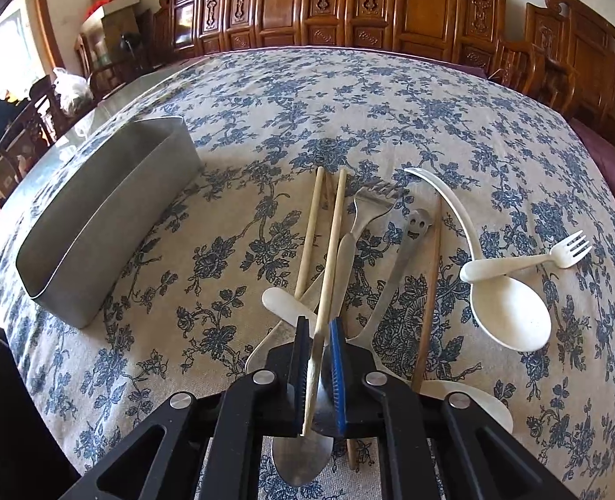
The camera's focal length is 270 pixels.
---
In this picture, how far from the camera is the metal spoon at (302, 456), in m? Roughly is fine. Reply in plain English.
I'd say 0.10 meters.
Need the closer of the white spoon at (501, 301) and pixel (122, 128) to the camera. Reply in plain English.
That would be the white spoon at (501, 301).
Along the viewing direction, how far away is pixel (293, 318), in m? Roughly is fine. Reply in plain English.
Maybe 0.14 meters.
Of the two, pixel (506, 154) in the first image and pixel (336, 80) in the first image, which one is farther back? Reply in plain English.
Pixel (336, 80) in the first image.
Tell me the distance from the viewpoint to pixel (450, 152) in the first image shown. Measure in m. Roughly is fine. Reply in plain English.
Its depth is about 0.23 meters.
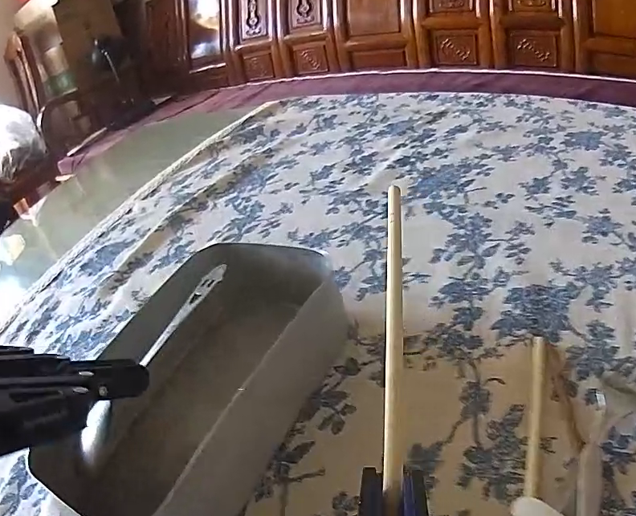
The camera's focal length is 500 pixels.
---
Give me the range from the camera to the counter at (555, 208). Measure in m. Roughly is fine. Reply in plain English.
Estimated at 0.39 meters.
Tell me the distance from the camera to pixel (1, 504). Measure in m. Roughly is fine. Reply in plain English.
Somewhere near 0.28 meters.
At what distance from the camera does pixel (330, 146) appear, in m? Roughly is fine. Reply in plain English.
About 0.62 meters.
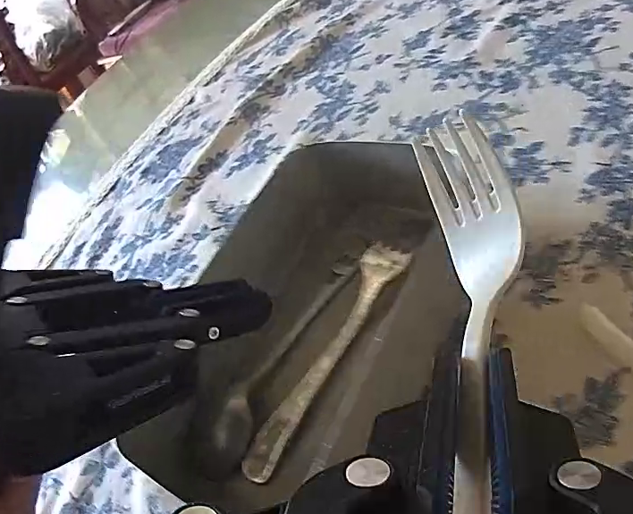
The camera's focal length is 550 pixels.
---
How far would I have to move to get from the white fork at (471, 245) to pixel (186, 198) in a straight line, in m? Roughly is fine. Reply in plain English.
Around 0.35 meters.
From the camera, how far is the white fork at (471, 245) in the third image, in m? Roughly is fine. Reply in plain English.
Estimated at 0.15 meters.
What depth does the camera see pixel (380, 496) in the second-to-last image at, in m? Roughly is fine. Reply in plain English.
0.10 meters from the camera.
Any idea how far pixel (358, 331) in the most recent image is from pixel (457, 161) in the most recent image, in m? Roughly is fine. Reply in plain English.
I get 0.14 meters.
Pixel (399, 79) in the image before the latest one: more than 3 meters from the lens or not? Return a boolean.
False
